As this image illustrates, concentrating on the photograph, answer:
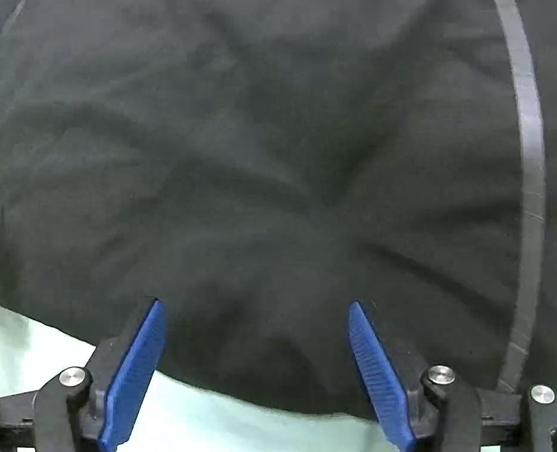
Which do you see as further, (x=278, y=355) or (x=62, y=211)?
(x=62, y=211)

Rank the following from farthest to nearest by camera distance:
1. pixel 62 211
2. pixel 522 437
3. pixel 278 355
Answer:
pixel 62 211 > pixel 278 355 > pixel 522 437

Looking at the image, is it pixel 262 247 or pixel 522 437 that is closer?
pixel 522 437

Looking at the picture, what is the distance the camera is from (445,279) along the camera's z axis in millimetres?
136

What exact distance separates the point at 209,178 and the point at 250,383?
0.10m

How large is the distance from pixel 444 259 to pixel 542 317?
5.2 cm

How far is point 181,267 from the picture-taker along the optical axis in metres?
0.16

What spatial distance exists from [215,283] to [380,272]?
69 millimetres

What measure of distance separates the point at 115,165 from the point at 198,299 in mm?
80

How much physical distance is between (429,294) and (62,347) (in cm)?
22.1

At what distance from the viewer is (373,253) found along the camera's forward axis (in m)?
0.15

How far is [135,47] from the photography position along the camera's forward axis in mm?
172

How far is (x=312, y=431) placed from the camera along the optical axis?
0.531 feet

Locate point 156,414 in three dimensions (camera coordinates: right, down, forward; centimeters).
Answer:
(-6.8, 11.0, 18.2)

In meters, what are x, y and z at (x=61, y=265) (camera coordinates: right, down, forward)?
(-0.117, 0.023, 0.172)

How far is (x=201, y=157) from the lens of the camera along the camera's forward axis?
161 millimetres

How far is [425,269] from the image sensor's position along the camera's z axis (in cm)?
14.0

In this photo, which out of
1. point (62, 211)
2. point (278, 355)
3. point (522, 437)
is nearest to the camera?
point (522, 437)

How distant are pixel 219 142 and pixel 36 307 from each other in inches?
5.79

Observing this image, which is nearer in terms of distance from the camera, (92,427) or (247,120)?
(92,427)

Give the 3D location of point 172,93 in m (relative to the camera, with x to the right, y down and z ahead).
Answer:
(-0.052, -0.065, 0.168)

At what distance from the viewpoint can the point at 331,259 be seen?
0.490 feet

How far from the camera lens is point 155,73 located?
0.17 meters
